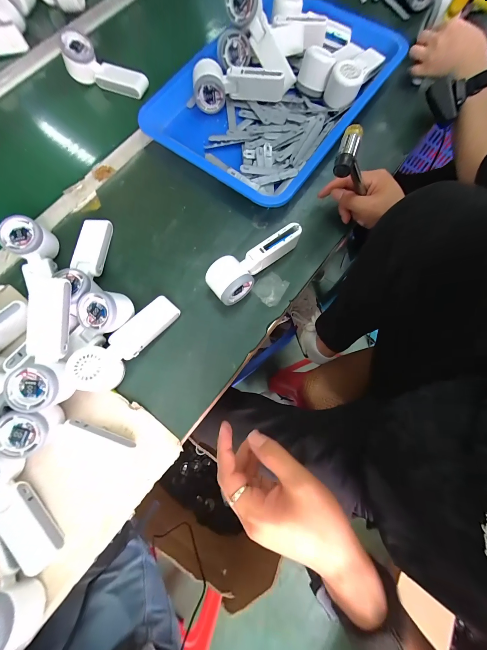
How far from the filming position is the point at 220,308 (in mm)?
384

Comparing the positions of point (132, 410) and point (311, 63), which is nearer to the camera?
point (132, 410)

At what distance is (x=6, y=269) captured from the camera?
0.404 metres

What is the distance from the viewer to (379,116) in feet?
1.485

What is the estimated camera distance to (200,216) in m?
0.429

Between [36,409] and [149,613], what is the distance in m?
0.466

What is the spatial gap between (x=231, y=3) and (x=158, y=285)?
0.514 meters

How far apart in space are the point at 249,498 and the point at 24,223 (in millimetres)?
483

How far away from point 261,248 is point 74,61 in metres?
0.571

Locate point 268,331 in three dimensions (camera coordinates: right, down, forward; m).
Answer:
(0.039, 0.010, 0.373)

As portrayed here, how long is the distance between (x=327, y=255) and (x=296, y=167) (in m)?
0.167

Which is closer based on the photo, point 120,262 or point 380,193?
point 380,193

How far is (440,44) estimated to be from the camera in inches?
16.65

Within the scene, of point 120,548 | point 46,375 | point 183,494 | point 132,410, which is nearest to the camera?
point 46,375

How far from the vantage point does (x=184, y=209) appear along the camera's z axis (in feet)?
1.422

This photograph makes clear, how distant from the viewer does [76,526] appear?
1.025 feet

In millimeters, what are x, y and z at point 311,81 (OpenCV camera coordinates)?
(121, -436, 427)

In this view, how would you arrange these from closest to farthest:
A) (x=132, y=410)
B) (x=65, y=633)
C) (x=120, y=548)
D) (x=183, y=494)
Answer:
(x=132, y=410) → (x=65, y=633) → (x=120, y=548) → (x=183, y=494)

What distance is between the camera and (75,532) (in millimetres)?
311

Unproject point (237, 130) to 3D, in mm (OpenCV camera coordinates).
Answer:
(-12, -373, 459)

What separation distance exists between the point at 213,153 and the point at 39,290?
37.5 centimetres

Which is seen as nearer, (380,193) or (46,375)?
(46,375)

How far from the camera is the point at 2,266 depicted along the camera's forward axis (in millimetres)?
404
